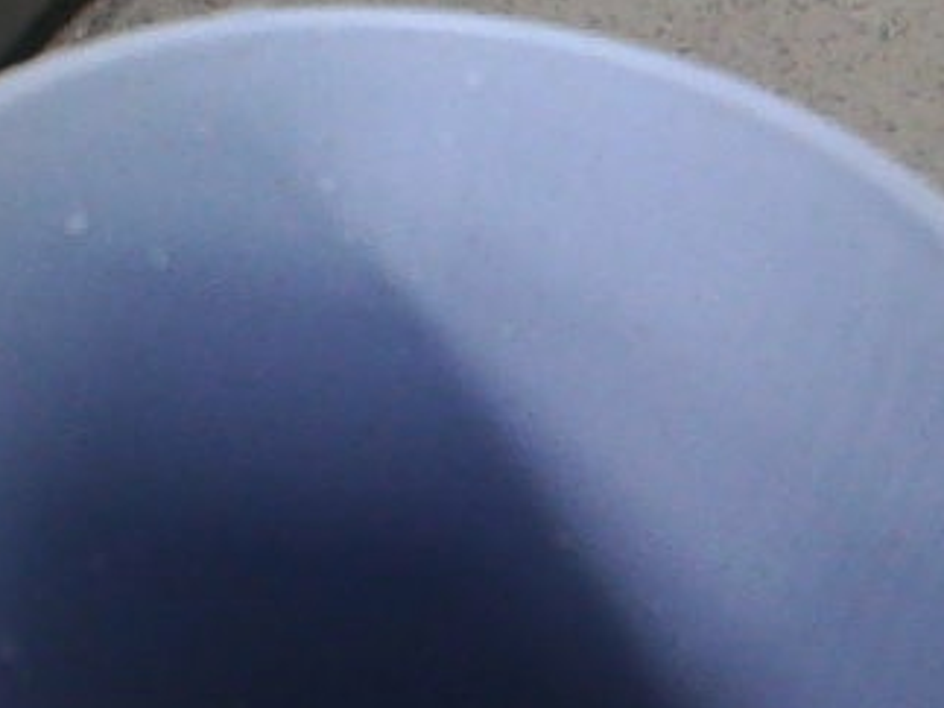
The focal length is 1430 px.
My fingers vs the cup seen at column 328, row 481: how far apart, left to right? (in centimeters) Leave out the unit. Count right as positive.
-0.7
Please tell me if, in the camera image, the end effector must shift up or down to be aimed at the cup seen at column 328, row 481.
up
